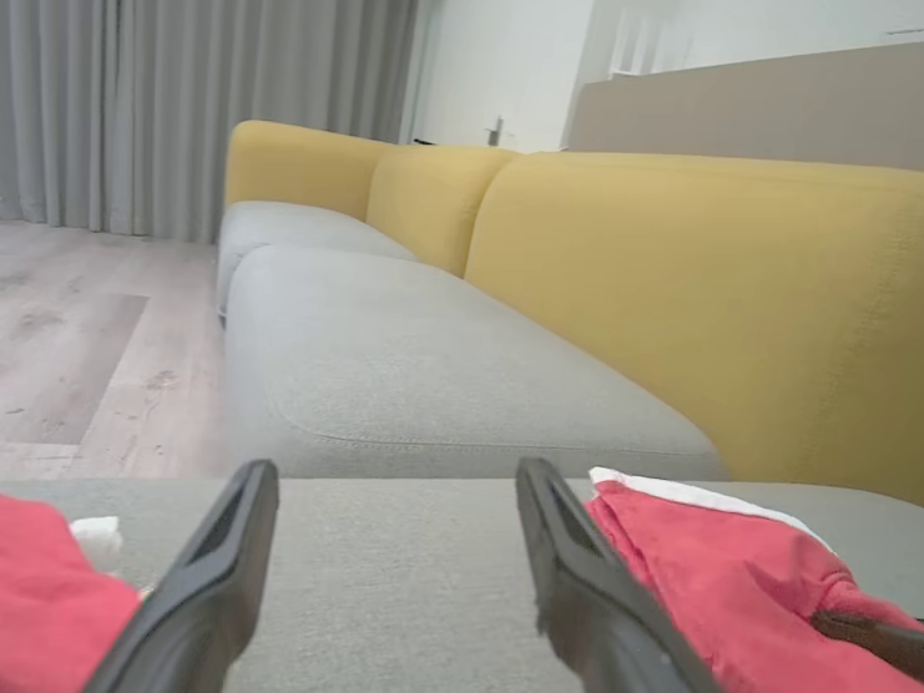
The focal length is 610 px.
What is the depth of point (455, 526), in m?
0.37
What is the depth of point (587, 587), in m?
0.08
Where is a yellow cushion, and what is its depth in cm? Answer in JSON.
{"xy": [811, 294], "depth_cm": 68.4}
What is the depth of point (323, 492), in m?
0.40
